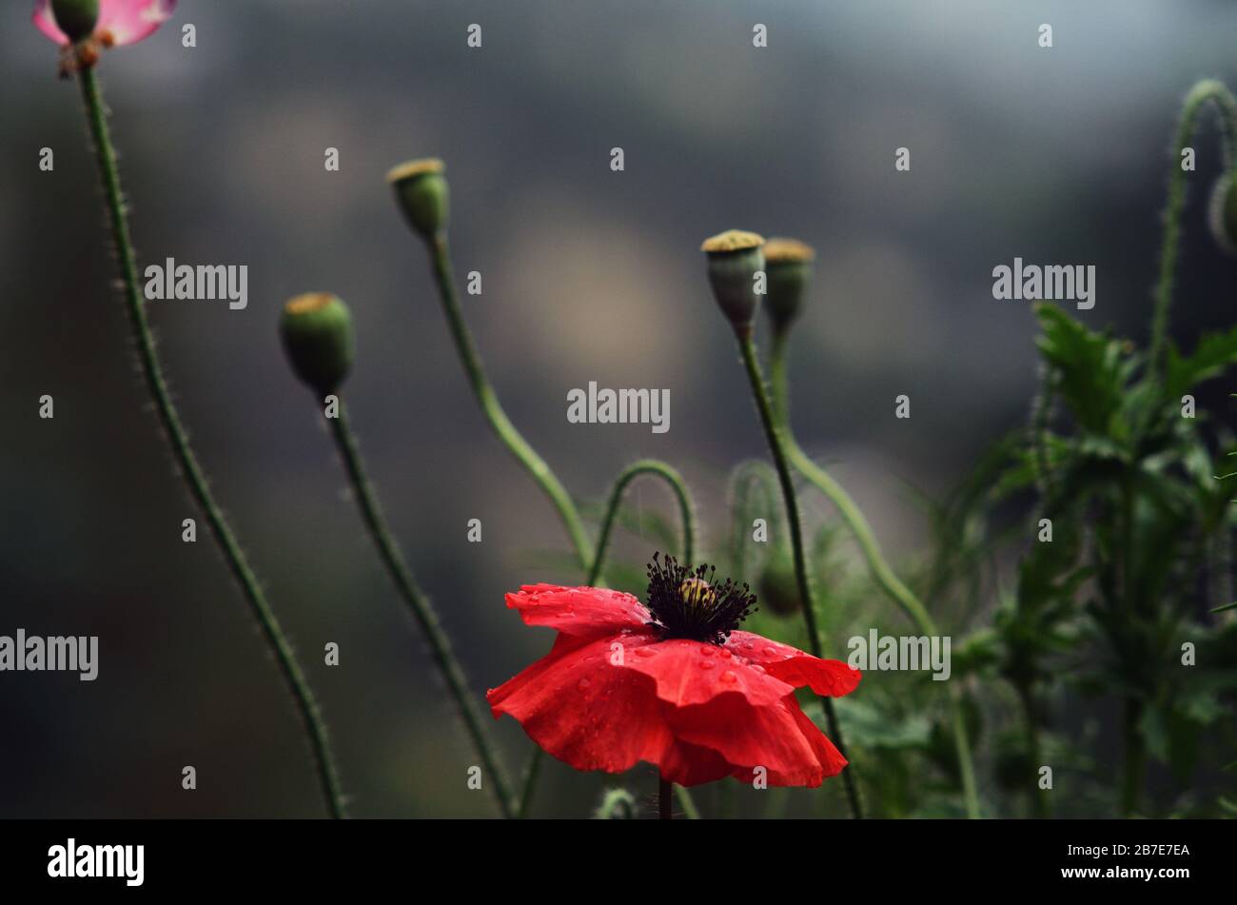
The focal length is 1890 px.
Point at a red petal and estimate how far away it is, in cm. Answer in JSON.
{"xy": [588, 707], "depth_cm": 33.7}
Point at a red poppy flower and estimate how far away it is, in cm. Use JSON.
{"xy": [672, 682], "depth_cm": 33.1}
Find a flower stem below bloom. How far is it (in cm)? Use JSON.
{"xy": [189, 455], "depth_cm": 40.8}
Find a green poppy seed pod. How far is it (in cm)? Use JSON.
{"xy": [735, 273], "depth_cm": 40.0}
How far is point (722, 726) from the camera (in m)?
0.33
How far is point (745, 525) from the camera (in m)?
0.56
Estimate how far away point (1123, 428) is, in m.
0.52
